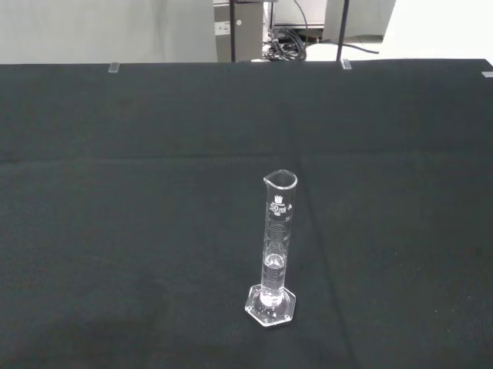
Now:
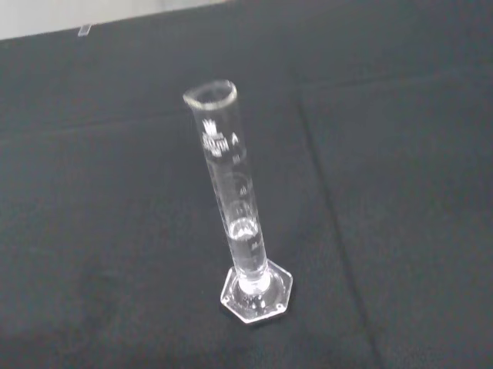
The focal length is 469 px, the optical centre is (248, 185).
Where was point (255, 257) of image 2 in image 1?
[279, 281]
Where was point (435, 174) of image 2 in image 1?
[395, 233]
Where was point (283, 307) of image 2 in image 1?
[290, 317]
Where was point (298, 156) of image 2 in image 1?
[297, 206]
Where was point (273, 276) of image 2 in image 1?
[283, 295]
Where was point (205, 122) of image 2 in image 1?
[276, 196]
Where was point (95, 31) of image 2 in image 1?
[124, 70]
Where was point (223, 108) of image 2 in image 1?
[289, 190]
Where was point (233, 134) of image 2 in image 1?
[290, 204]
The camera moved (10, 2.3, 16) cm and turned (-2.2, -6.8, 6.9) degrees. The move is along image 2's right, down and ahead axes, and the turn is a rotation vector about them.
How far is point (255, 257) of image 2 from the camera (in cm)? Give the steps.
Same point in image 1: (279, 281)
Lens distortion: small
Corrected for the turn = (279, 281) rotated by (2.2, 6.8, -6.9) degrees = (345, 256)
Disparity in x = 345 - 255 = 90 px
Pixels from centre = 345 - 248 = 97 px
Depth = (focal length * move right - pixels from centre * move ahead) / disparity = (469 * 10 - 97 * 16) / 90 = (4690 - 1552) / 90 = 3138 / 90 = 34.9 cm
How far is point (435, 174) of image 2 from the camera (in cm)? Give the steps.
Same point in image 1: (395, 233)
Lens distortion: small
Corrected for the turn = (395, 233) rotated by (2.2, 6.8, -6.9) degrees = (462, 194)
Disparity in x = 462 - 435 = 27 px
Pixels from centre = 462 - 248 = 214 px
Depth = (focal length * move right - pixels from centre * move ahead) / disparity = (469 * 10 - 214 * 16) / 27 = (4690 - 3424) / 27 = 1266 / 27 = 46.9 cm
